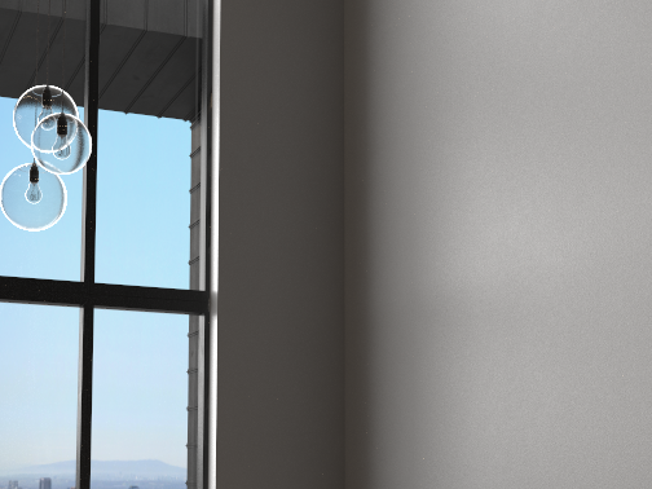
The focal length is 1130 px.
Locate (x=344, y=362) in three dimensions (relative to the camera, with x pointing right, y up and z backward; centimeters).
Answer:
(13, -84, -802)

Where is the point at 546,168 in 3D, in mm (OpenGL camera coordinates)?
(1128, 377, -6052)

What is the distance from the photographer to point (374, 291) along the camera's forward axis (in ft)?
25.3

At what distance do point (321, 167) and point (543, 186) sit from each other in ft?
8.20

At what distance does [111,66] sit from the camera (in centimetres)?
803

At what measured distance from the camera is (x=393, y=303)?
7.43m

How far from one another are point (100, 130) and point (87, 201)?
560 millimetres

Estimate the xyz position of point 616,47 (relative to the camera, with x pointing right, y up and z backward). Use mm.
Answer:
(1361, 915, -5650)

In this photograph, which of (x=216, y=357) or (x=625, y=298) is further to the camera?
(x=216, y=357)

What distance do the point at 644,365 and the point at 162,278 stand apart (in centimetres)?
372

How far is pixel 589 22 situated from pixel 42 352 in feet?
12.9

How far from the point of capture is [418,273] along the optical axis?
717cm

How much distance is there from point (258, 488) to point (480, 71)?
305cm

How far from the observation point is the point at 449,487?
21.6 ft

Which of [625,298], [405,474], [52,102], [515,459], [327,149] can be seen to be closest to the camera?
[52,102]

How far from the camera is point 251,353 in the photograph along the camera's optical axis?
7.74 m

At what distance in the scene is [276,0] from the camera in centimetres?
838

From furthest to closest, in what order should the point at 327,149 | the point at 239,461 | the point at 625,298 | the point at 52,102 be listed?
the point at 327,149, the point at 239,461, the point at 625,298, the point at 52,102

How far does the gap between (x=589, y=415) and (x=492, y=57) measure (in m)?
2.21

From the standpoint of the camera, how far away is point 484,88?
6694mm

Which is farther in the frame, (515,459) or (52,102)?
(515,459)

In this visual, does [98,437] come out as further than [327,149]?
No

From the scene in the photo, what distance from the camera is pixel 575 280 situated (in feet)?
18.8
